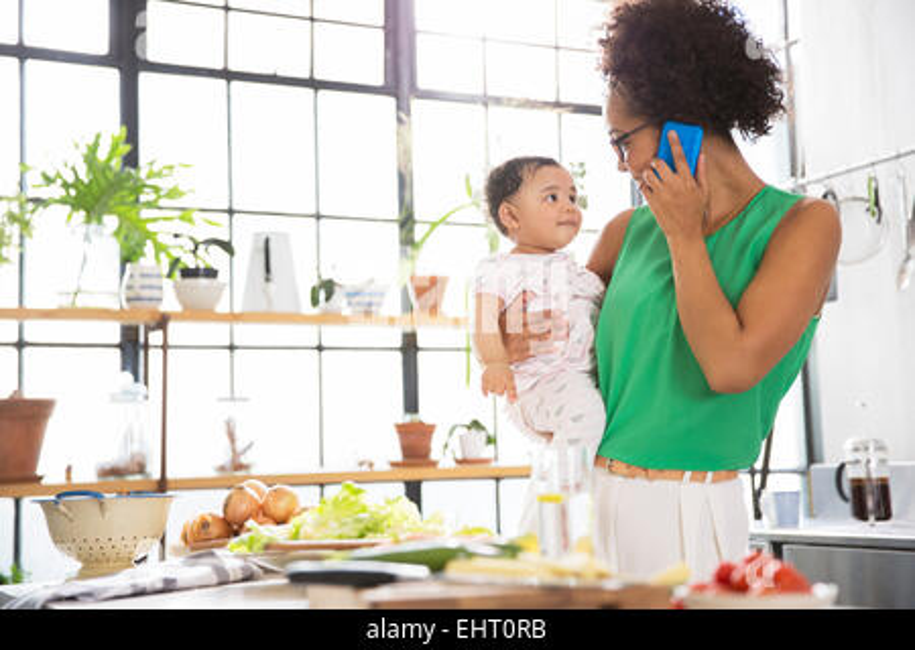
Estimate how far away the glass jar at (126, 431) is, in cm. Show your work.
Endpoints: (122, 371), (122, 477)
Real size ≈ 31.0 cm
Size in the image = 477 − 371 = 106 px
Focal length ≈ 1090 px
Depth = focal length × real size / size in the image = 1090 × 31.0 / 106 = 318.8 cm
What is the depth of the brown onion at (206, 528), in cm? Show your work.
Endpoints: (180, 536), (232, 529)
Real size ≈ 9.2 cm
Size in the image = √((232 − 180)² + (536 − 529)²) = 52 px
Depth = focal length × real size / size in the image = 1090 × 9.2 / 52 = 192.8 cm
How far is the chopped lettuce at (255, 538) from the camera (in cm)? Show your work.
Endpoints: (227, 547), (290, 526)
Real size ≈ 9.2 cm
Size in the image = √((290 − 227)² + (547 − 526)²) = 66 px
Depth = focal length × real size / size in the image = 1090 × 9.2 / 66 = 151.9 cm
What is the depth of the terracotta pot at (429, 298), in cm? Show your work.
Endpoints: (429, 275), (429, 316)
Real size ≈ 14.1 cm
Size in the image = 316 − 275 = 41 px
Depth = focal length × real size / size in the image = 1090 × 14.1 / 41 = 374.9 cm
